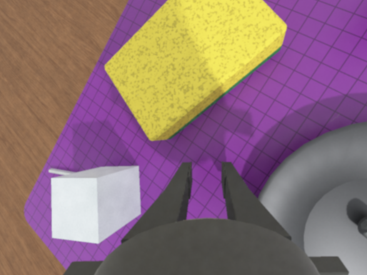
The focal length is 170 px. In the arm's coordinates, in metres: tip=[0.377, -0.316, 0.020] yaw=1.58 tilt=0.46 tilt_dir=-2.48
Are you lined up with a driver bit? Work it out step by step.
Driver bit: pixel (60, 172)
Where the gripper would land: (211, 168)
Error right in the image ≈ -0.155 m
Error up in the image ≈ -0.012 m
Image right, in the arm's axes = (cos(yaw), sin(yaw)) = (cos(1.58), sin(1.58)) = (-0.009, 1.000)
Image up, in the arm's axes = (-sin(yaw), cos(yaw)) = (-1.000, -0.009)
Move = error right * image right + error up * image up = -0.155 * (-0.009, 1.000) + (-0.012) * (-1.000, -0.009) = (0.013, -0.155) m
New position = tip + move = (0.377, -0.316) + (0.013, -0.155) = (0.390, -0.471) m
Length of the move = sqrt(0.013^2 + (-0.155)^2) = 0.156 m
Lined up (within 0.02 m)? 0.156 >= 0.02, so no
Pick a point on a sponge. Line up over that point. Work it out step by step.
Sponge: pixel (195, 50)
Where the gripper would land: (211, 168)
Error right in the image ≈ -0.003 m
Error up in the image ≈ 0.082 m
Image right, in the arm's axes = (cos(yaw), sin(yaw)) = (cos(1.58), sin(1.58)) = (-0.009, 1.000)
Image up, in the arm's axes = (-sin(yaw), cos(yaw)) = (-1.000, -0.009)
Move = error right * image right + error up * image up = -0.003 * (-0.009, 1.000) + 0.082 * (-1.000, -0.009) = (-0.082, -0.004) m
New position = tip + move = (0.377, -0.316) + (-0.082, -0.004) = (0.295, -0.320) m
Length of the move = sqrt((-0.082)^2 + (-0.004)^2) = 0.082 m
Lined up to begin with (within 0.02 m)? 0.082 >= 0.02, so no
